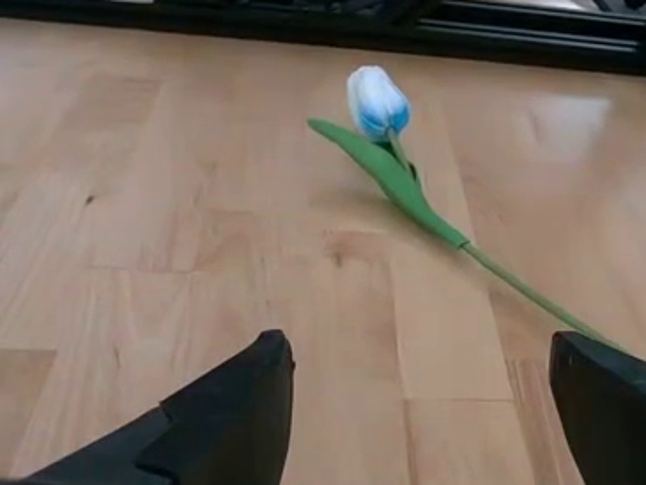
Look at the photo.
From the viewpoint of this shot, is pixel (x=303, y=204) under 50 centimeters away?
yep
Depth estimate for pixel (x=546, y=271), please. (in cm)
28.9 centimeters
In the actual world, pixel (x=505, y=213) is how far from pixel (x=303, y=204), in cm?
11.4 centimeters
